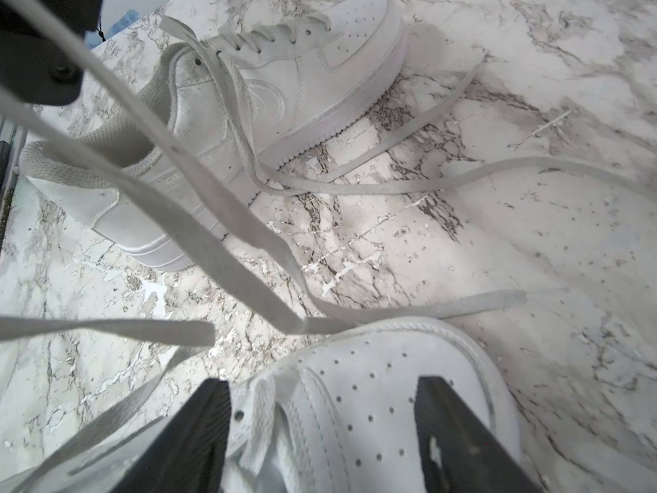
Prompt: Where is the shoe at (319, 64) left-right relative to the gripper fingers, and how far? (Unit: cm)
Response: 0.2 centimetres to the right

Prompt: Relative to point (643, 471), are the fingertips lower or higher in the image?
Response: higher

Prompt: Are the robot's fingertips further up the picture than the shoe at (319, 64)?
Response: no

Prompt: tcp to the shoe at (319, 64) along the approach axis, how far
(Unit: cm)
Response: about 18.6 centimetres

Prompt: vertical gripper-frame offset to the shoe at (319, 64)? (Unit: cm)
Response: 6.8 centimetres up

